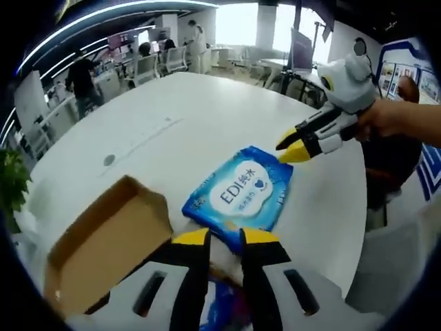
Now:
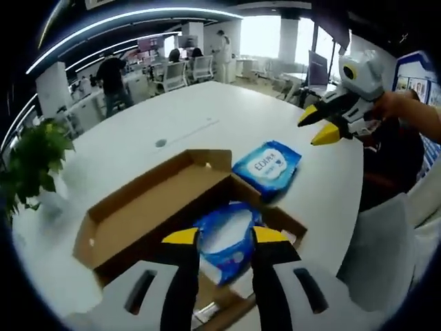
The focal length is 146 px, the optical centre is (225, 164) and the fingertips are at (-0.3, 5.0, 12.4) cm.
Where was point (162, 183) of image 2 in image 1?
[104, 225]
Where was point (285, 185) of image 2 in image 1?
[271, 222]
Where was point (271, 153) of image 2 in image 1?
[249, 169]
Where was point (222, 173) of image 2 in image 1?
[162, 227]
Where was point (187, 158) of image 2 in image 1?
[129, 188]
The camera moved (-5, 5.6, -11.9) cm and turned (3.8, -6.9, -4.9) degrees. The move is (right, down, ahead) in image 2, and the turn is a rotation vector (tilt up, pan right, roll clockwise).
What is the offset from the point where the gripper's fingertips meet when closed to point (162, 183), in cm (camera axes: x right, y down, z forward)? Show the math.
In image 1: (104, 225)
Lens distortion: too large to triangulate
Depth ≈ 30.5 cm
Right of the camera ≈ -14.3 cm
Down from the camera ≈ 4.3 cm
Offset = (right, down, depth) - fingertips = (-14.3, 4.3, 30.5) - (-0.3, 5.0, 12.4) = (-14.0, -0.7, 18.1) cm
Between the fingers? no
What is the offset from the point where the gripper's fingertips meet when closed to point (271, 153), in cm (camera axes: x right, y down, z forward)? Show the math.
In image 1: (249, 169)
Lens distortion: small
With the camera's turn undone = (249, 169) rotated by (-3.8, 6.9, 4.9) degrees = (267, 182)
Disparity in y = 182 - 153 = 29 px
Pixels from centre = 182 - 164 = 18 px
Depth = (focal length × move down - pixels from centre × move ahead) / disparity = (146 × 5.6 - 18 × (-11.9)) / 29 = (817.6 - (-214.2)) / 29 = 1031.8 / 29 = 35.6 cm
Right of the camera ≈ 11.6 cm
Down from the camera ≈ -2.8 cm
Offset = (right, down, depth) - fingertips = (11.6, -2.8, 35.6) - (-0.3, 5.0, 12.4) = (11.9, -7.8, 23.2) cm
Between the fingers? no
